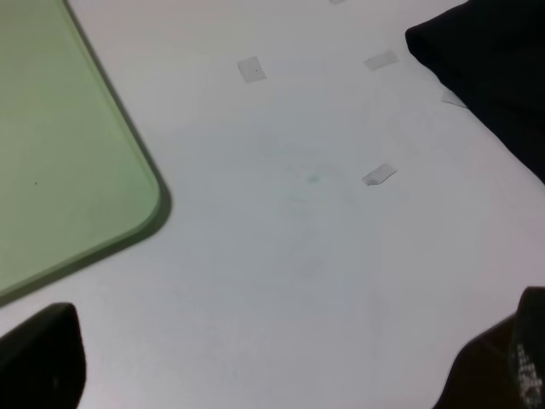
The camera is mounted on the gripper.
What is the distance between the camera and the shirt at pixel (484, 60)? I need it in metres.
0.458 metres
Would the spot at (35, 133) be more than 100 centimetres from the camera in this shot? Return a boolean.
false
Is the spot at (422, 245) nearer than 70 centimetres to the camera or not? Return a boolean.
true
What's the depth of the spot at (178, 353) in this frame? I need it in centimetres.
35.8 centimetres
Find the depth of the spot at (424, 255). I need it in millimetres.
389 millimetres
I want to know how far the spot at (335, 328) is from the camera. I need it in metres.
0.364 metres
